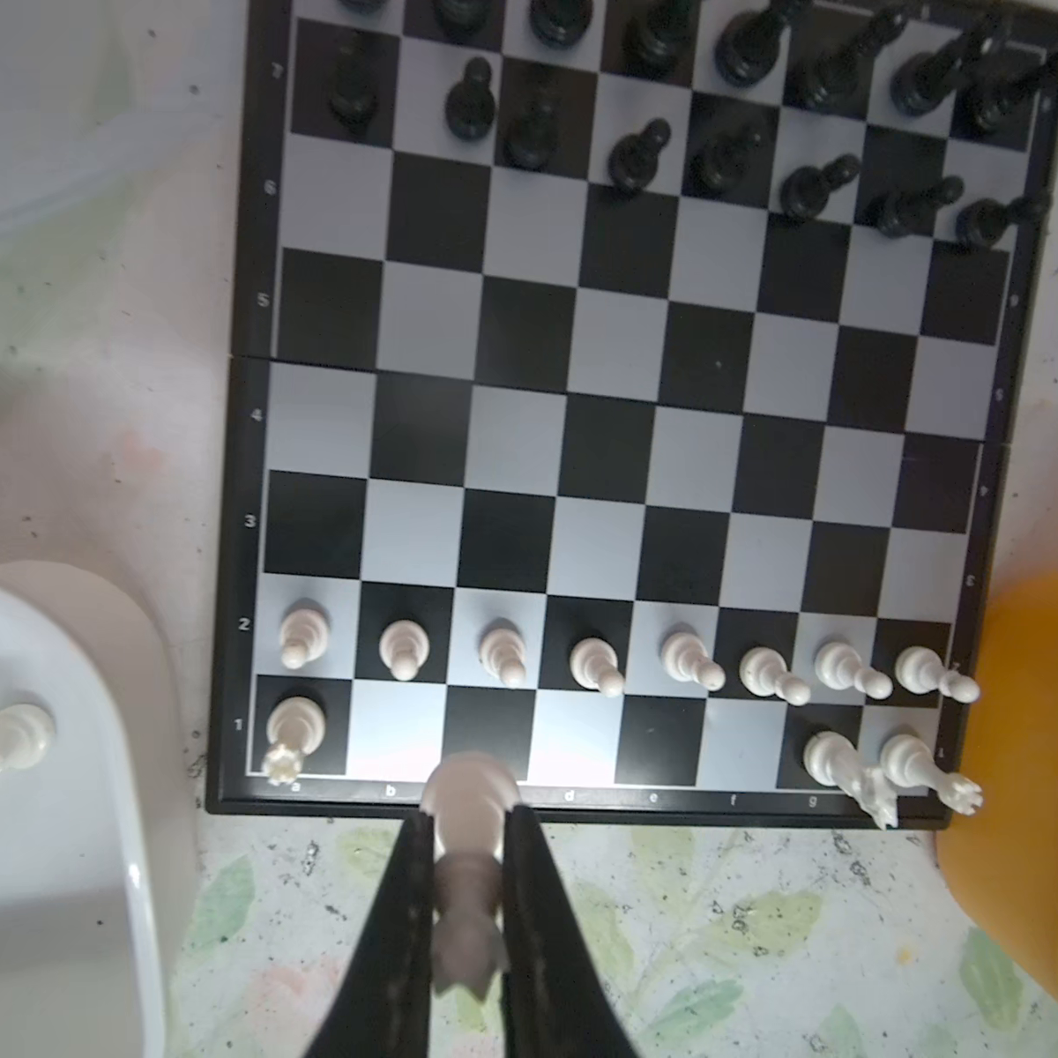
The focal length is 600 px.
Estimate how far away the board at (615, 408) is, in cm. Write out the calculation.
Actual size: about 27.9 cm
Edges: (230, 389), (1009, 428)
Size in the image = sqrt((1009 - 230)^2 + (428 - 389)^2) = 780 px
Distance = focal length * actual size / size in the image = 600 * 27.9 / 780 = 21.5 cm
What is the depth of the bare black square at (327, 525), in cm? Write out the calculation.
Actual size: about 3.1 cm
Edges: (266, 521), (363, 528)
Size in the image = sqrt((363 - 266)^2 + (528 - 521)^2) = 97 px
Distance = focal length * actual size / size in the image = 600 * 3.1 / 97 = 19.2 cm
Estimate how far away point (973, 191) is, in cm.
21.1
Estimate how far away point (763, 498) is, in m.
0.21
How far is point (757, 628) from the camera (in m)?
0.22
